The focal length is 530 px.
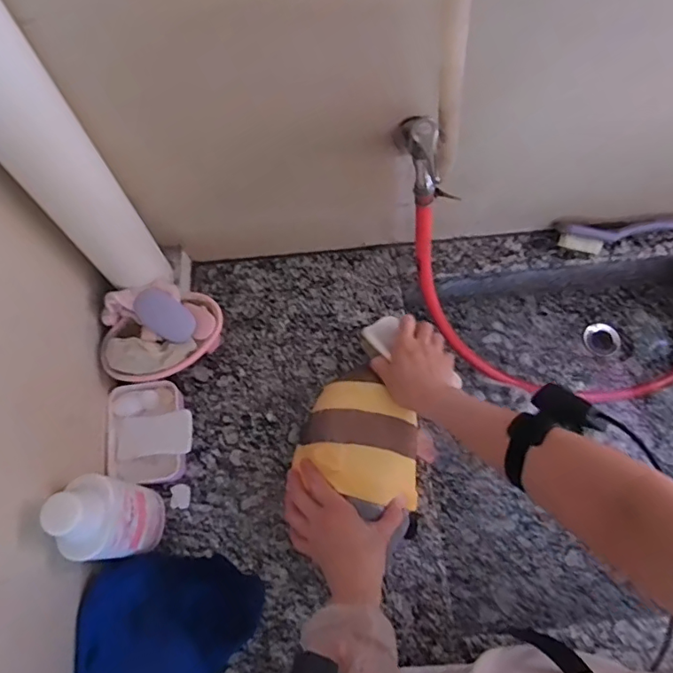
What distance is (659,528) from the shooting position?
1.240ft

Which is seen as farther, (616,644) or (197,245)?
(197,245)

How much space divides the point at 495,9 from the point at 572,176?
328 millimetres

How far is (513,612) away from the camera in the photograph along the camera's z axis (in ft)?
2.541

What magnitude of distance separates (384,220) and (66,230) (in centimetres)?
40.3

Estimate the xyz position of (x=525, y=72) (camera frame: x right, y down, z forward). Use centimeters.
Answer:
(32.9, -46.2, 93.6)

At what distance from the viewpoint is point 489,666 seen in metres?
0.482

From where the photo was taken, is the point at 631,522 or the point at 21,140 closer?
the point at 631,522

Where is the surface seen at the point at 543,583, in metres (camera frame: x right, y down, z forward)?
(0.307, 0.367, 0.785)

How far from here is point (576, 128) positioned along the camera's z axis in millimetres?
955

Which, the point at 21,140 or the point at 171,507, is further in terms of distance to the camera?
the point at 171,507

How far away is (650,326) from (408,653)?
68.6 cm

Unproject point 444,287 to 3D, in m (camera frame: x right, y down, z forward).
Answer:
(0.187, -0.085, 0.923)

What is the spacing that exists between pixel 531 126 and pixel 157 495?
0.894 m

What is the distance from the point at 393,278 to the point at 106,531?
0.499 metres

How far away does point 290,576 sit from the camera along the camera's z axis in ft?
2.096

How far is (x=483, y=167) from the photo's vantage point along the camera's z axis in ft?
3.473

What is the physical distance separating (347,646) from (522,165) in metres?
0.913

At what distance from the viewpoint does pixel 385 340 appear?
0.689 meters

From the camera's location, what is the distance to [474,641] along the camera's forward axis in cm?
61.4

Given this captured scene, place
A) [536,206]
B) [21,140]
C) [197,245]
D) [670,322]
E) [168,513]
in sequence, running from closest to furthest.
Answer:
[21,140] < [168,513] < [197,245] < [670,322] < [536,206]

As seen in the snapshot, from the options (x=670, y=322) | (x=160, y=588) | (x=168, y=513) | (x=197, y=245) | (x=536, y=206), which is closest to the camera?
(x=160, y=588)

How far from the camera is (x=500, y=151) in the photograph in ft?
3.398
